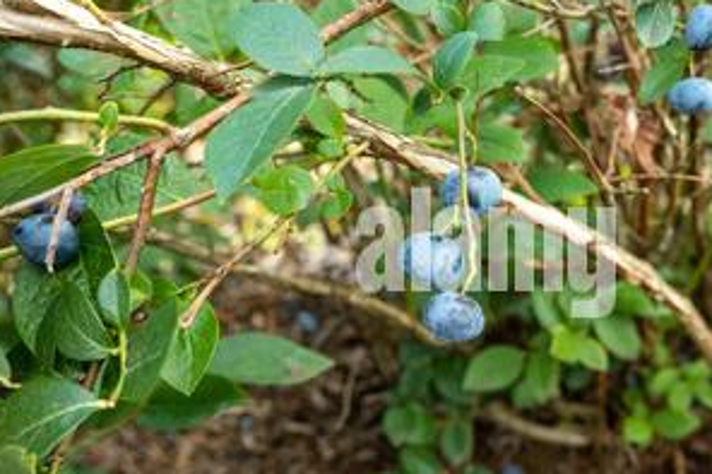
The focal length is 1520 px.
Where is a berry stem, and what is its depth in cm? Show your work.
Position in the image: (465, 200)
Edge pixels: (460, 97), (470, 285)
Size in pixels = sqrt((470 - 460)^2 + (285 - 97)^2) = 188 px
True size: about 4.2 cm
Distance = focal length * true size / size in pixels = 1520 * 4.2 / 188 = 34.0 cm
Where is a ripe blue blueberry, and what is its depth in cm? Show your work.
Position in the image: (42, 239)
Edge pixels: (13, 232), (78, 249)
Size in pixels = sqrt((78 - 13)^2 + (249 - 232)^2) = 67 px
True size: about 1.5 cm
Distance = focal length * true size / size in pixels = 1520 * 1.5 / 67 = 34.0 cm
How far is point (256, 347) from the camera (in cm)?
43.8
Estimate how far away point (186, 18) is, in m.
0.418
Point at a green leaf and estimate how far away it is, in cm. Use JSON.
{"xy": [22, 429], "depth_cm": 33.0}
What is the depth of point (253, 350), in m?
0.437
